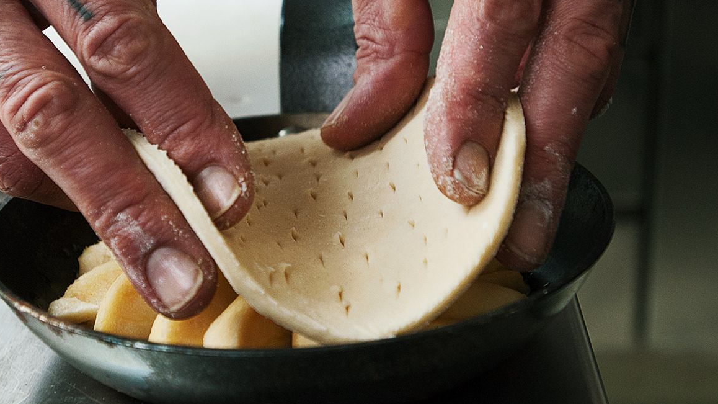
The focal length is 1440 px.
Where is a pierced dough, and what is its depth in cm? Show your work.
Location: (351, 229)
Edges: (199, 237), (511, 218)
Size in pixels = √((511 − 199)² + (237 − 218)²) = 313 px
Actual size ≈ 9.0 cm
Distance from the camera = focal length × actual size ÷ size in pixels = 1440 × 9.0 ÷ 313 = 41.4 cm
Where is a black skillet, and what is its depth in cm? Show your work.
Location: (317, 370)
Edges: (43, 340), (581, 167)
Size in pixels = √((581 − 43)² + (340 − 167)²) = 565 px
Actual size ≈ 15.1 cm
Distance from the camera = focal length × actual size ÷ size in pixels = 1440 × 15.1 ÷ 565 = 38.5 cm
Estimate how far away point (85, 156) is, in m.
0.41
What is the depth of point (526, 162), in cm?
42.1
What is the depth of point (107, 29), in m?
0.41
